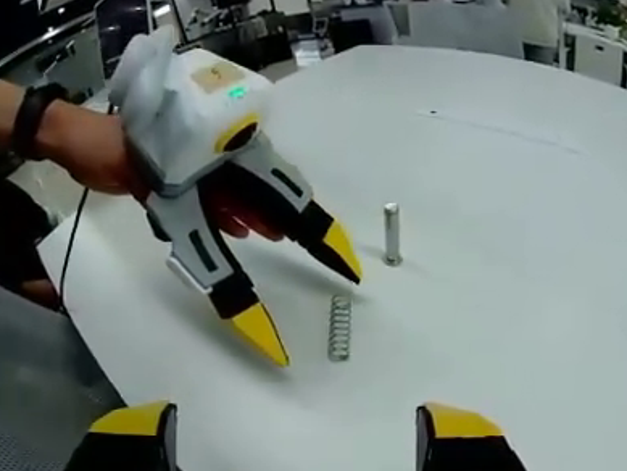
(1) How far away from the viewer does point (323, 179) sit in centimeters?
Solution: 42.3 cm
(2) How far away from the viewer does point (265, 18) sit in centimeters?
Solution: 457.2 cm
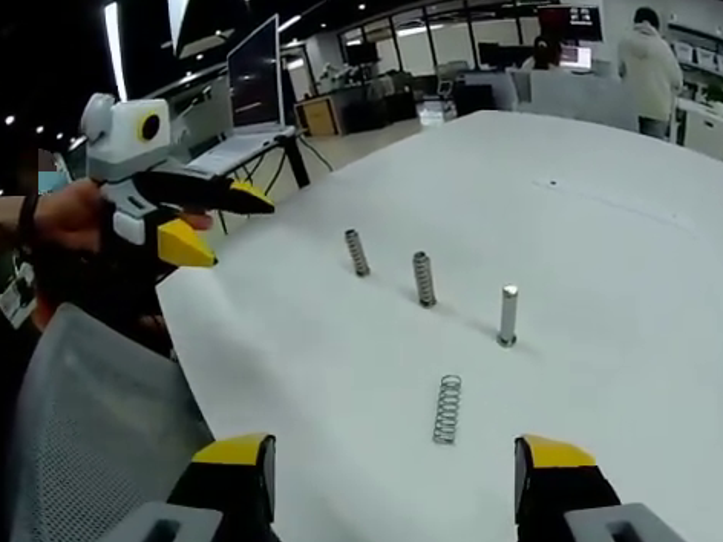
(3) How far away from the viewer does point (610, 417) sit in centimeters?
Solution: 16.6 cm
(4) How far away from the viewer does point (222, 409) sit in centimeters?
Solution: 27.4 cm
